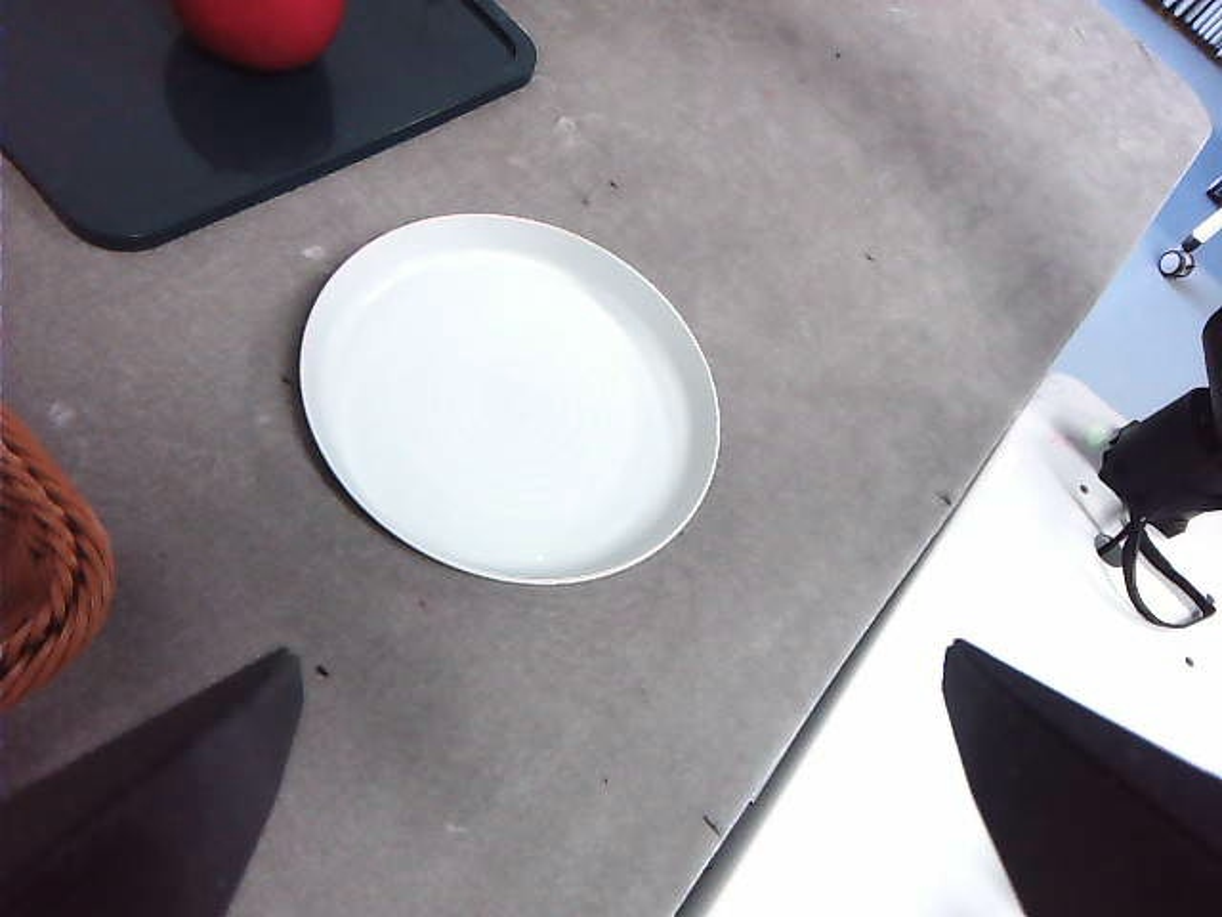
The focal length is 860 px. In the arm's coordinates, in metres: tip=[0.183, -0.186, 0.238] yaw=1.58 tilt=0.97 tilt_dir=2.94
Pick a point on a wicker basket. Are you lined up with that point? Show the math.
Wicker basket: at (58, 562)
Where the gripper would land, going straight down: (443, 881)
Gap right in the picture ~ -0.123 m
Gap up in the picture ~ 0.067 m
Picture right, in the arm's axes = (cos(yaw), sin(yaw)) = (cos(1.58), sin(1.58)) = (-0.009, 1.000)
Picture up, in the arm's axes = (-sin(yaw), cos(yaw)) = (-1.000, -0.009)
Move = gap right * picture right + gap up * picture up = -0.123 * (-0.009, 1.000) + 0.067 * (-1.000, -0.009) = (-0.066, -0.124) m
Target = tip + move = (0.183, -0.186) + (-0.066, -0.124) = (0.117, -0.310) m
Distance to move = sqrt((-0.066)**2 + (-0.124)**2) = 0.140 m
Lined up (within 0.02 m)? 0.140 >= 0.02, so no
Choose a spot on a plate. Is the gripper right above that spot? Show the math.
Plate: at (510, 396)
Where the gripper would land, going straight down: (443, 881)
Gap right in the picture ~ 0.007 m
Gap up in the picture ~ 0.197 m
Picture right, in the arm's axes = (cos(yaw), sin(yaw)) = (cos(1.58), sin(1.58)) = (-0.009, 1.000)
Picture up, in the arm's axes = (-sin(yaw), cos(yaw)) = (-1.000, -0.009)
Move = gap right * picture right + gap up * picture up = 0.007 * (-0.009, 1.000) + 0.197 * (-1.000, -0.009) = (-0.197, 0.005) m
Target = tip + move = (0.183, -0.186) + (-0.197, 0.005) = (-0.014, -0.181) m
Distance to move = sqrt((-0.197)**2 + 0.005**2) = 0.197 m
Lined up (within 0.02 m)? 0.197 >= 0.02, so no
